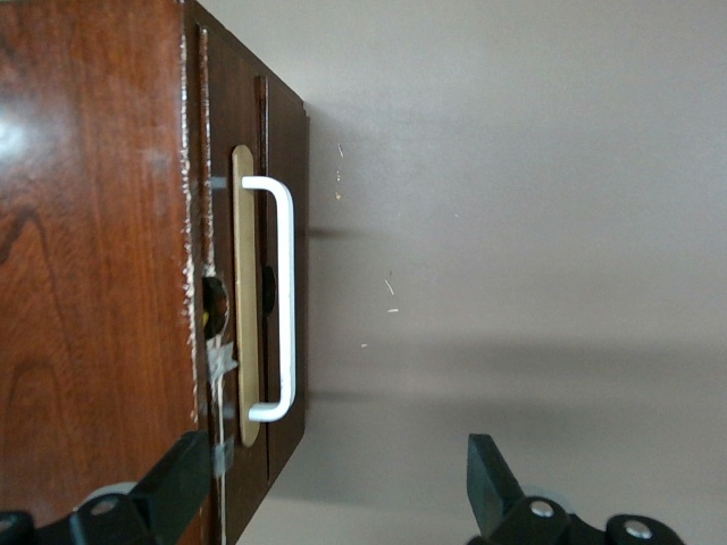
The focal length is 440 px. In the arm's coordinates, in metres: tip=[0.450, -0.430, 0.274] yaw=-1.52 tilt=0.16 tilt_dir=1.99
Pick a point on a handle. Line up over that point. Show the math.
Handle: at (283, 301)
Where the gripper would land: (399, 298)
Offset right in the picture ≈ -0.063 m
Offset up in the picture ≈ 0.028 m
Picture right, in the arm's axes = (cos(yaw), sin(yaw)) = (cos(-1.52), sin(-1.52)) = (0.051, -0.999)
Picture up, in the arm's axes = (-sin(yaw), cos(yaw)) = (0.999, 0.051)
Move = offset right × picture right + offset up × picture up = -0.063 × (0.051, -0.999) + 0.028 × (0.999, 0.051) = (0.025, 0.064) m
Goal = tip + move = (0.450, -0.430) + (0.025, 0.064) = (0.475, -0.366) m
Length of the move = √(0.025² + 0.064²) = 0.069 m
Lined up before moving (within 0.02 m)? 0.069 ≥ 0.02, so no
